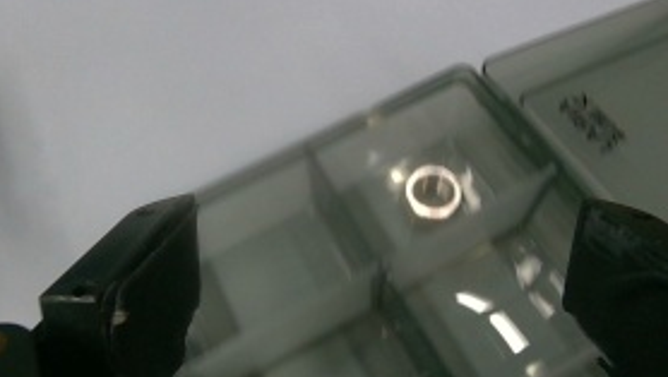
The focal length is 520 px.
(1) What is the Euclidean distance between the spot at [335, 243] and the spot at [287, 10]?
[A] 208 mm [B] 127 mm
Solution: B
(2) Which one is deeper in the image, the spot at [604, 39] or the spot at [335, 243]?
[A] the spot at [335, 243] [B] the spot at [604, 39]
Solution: B
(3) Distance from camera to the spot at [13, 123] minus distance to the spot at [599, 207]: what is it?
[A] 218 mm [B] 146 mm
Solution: B
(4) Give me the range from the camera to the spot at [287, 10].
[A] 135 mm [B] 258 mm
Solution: B
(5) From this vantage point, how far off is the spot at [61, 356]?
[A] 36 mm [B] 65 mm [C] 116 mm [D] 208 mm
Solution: B
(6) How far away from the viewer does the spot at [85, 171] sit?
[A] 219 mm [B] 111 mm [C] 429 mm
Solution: A
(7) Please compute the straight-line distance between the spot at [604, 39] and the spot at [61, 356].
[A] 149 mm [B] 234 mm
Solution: B
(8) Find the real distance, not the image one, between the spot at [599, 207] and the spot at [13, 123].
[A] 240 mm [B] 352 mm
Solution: A
